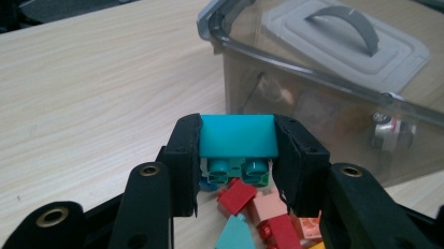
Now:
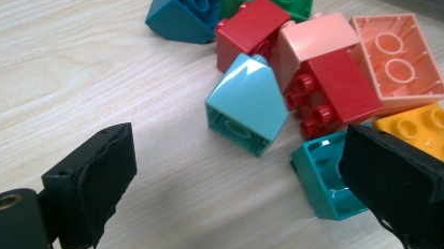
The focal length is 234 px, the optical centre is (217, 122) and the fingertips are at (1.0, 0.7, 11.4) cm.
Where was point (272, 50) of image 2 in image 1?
[249, 207]
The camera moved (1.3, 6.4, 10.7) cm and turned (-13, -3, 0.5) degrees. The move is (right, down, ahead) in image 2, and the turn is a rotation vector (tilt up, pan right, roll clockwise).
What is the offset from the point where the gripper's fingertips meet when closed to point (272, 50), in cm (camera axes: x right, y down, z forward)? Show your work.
Same point in image 1: (249, 207)
Lens distortion: small
Corrected for the turn = (249, 207) rotated by (13, 3, -0.5) degrees = (260, 151)
Shift in y = 151 - 50 = 101 px
Pixels from centre = 151 - 122 = 29 px
Depth = (focal length * move down - pixels from centre * move ahead) / shift = (234 * 6.4 - 29 * 10.7) / 101 = (1497.6 - 310.3) / 101 = 1187.3 / 101 = 11.8 cm
Right of the camera = (x - centre x) * depth / focal length = (272 - 217) * 11.8 / 234 = 2.8 cm
Down from the camera = (y - centre y) * depth / focal length = (50 - 122) * 11.8 / 234 = -3.6 cm
From the fingertips = (right, down, depth) - fingertips = (2.8, -3.6, 11.8) - (1.0, 0.7, 11.4) = (1.8, -4.3, 0.4) cm
Between the fingers? no
